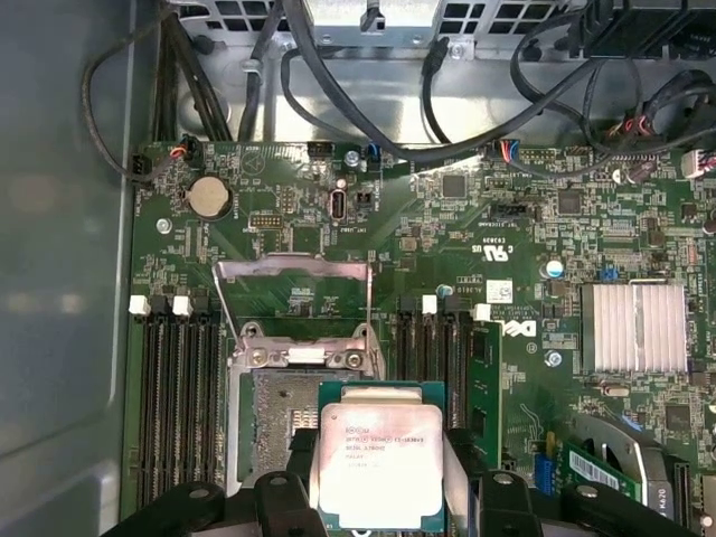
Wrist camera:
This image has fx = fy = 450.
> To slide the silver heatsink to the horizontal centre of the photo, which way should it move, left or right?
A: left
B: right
A
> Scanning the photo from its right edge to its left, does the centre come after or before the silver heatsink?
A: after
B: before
A
